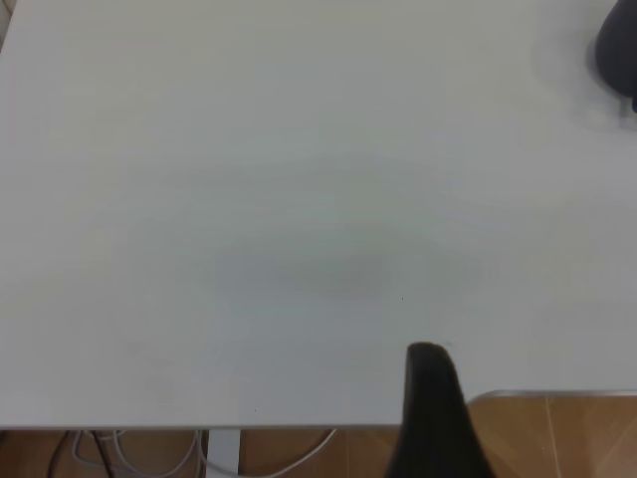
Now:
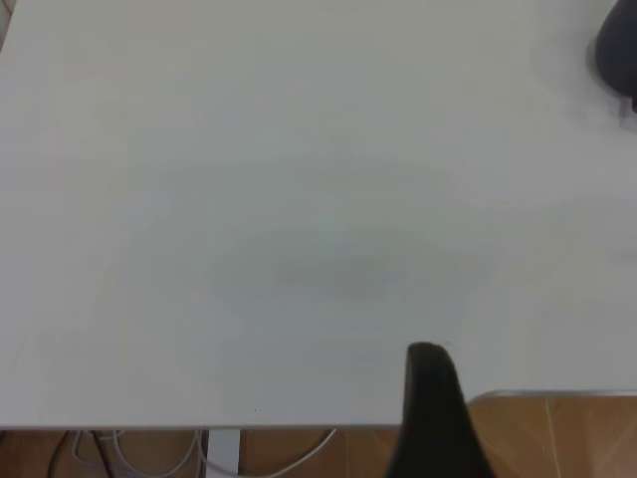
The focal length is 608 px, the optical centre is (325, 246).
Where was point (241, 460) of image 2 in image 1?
[241, 460]
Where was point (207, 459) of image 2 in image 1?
[207, 459]
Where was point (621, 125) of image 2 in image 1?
[621, 126]
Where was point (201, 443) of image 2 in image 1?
[201, 444]
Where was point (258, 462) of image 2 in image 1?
[258, 462]
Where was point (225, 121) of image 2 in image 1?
[225, 122]
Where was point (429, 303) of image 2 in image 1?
[428, 303]
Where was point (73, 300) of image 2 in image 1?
[72, 300]
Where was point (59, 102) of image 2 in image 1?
[59, 102]
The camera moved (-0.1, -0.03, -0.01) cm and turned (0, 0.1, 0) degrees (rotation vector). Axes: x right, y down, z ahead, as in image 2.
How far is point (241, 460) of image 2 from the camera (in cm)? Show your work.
In image 1: (241, 460)
Lens distortion: small
Without the rotation = (241, 460) rotated by (0, -0.1, 0) degrees = (240, 460)
Parallax in x = 240 - 241 = -1 px, too small to triangulate
Estimated depth ≈ 123.3 cm
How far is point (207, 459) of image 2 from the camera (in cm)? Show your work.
In image 1: (207, 459)
Lens distortion: small
Without the rotation = (207, 459) rotated by (0, -0.1, 0) degrees = (206, 459)
Parallax in x = 206 - 207 = -1 px, too small to triangulate
Estimated depth ≈ 124.6 cm
